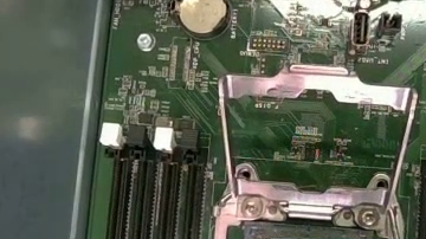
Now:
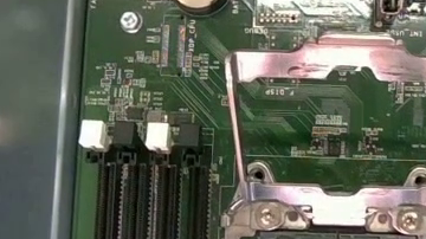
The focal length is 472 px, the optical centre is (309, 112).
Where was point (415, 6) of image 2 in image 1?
[384, 38]
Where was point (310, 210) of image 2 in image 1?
[287, 204]
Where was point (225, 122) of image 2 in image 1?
[219, 129]
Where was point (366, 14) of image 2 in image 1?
[341, 44]
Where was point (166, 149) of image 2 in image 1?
[170, 149]
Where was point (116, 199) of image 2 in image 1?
[127, 189]
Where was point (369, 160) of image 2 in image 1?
[339, 165]
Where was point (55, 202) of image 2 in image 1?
[76, 189]
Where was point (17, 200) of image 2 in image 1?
[48, 185]
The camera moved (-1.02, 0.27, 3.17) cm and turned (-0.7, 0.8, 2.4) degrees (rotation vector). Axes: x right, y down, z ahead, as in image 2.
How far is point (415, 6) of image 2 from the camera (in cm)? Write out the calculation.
Same point in image 1: (384, 38)
Lens distortion: small
With the camera's turn undone = (384, 38) rotated by (0.7, -0.8, -2.4) degrees = (374, 29)
Disparity in x = 374 - 415 = -41 px
Pixels from centre = 374 - 309 = 65 px
Depth = (focal length * move right - pixels from centre * move ahead) / disparity = (472 * (-1.02) - 65 * 3.17) / (-41) = (-481.44 - 206.05) / (-41) = -687.49 / (-41) = 16.8 cm
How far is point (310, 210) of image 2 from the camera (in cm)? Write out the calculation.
Same point in image 1: (287, 204)
Lens distortion: small
With the camera's turn undone = (287, 204) rotated by (0.7, -0.8, -2.4) degrees = (284, 199)
Disparity in x = 284 - 310 = -26 px
Pixels from centre = 284 - 309 = -25 px
Depth = (focal length * move right - pixels from centre * move ahead) / disparity = (472 * (-1.02) - (-25) * 3.17) / (-26) = (-481.44 - (-79.25)) / (-26) = -402.19 / (-26) = 15.5 cm
